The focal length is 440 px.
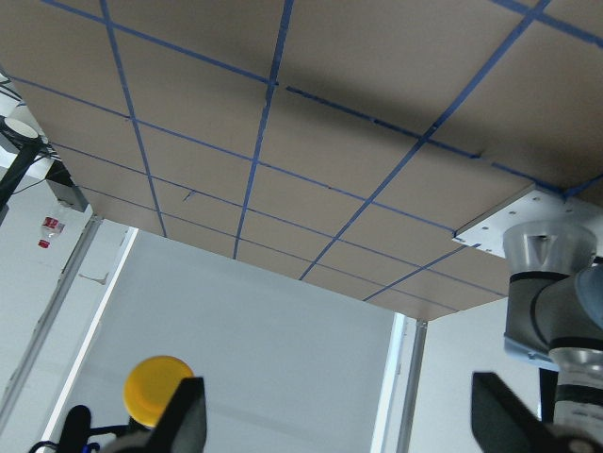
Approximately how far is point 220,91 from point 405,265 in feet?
2.25

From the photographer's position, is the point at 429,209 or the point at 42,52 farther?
the point at 429,209

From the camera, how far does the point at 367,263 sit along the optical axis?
1.21 m

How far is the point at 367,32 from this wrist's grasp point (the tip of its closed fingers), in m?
0.45

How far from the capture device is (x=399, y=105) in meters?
0.61

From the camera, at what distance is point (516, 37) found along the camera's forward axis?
1.521ft

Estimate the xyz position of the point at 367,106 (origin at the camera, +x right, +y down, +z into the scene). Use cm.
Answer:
(9.2, -17.1, 62.5)

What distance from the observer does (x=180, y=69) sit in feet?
2.16

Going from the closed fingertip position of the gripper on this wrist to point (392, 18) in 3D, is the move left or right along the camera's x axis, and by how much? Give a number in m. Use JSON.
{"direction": "right", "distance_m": 0.086}

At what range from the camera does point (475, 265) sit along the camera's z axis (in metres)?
1.03

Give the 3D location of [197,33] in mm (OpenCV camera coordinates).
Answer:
(-141, -256, 582)

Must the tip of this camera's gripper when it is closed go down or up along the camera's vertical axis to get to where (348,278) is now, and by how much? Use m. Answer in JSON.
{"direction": "down", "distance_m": 0.107}

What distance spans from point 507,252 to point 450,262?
24.7 centimetres

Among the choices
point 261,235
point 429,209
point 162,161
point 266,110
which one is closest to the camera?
point 266,110

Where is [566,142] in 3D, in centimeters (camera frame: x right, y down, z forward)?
(35.3, -11.2, 58.6)

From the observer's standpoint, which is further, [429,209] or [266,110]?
[429,209]

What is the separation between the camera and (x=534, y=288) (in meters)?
0.72

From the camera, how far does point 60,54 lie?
0.70m

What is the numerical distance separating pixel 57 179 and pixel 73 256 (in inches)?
9.79

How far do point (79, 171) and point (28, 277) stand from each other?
1.65m

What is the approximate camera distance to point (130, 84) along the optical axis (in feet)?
2.39

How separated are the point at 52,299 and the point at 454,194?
1.21m

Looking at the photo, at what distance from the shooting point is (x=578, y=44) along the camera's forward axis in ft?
1.48

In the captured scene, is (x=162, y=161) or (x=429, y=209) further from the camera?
(x=162, y=161)

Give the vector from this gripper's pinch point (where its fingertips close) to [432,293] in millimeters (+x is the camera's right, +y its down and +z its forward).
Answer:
(371, 139, 1136)

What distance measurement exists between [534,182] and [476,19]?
0.32 meters

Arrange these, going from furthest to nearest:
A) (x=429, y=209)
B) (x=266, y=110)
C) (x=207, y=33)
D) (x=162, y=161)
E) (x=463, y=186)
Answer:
(x=162, y=161) > (x=429, y=209) > (x=463, y=186) > (x=266, y=110) > (x=207, y=33)
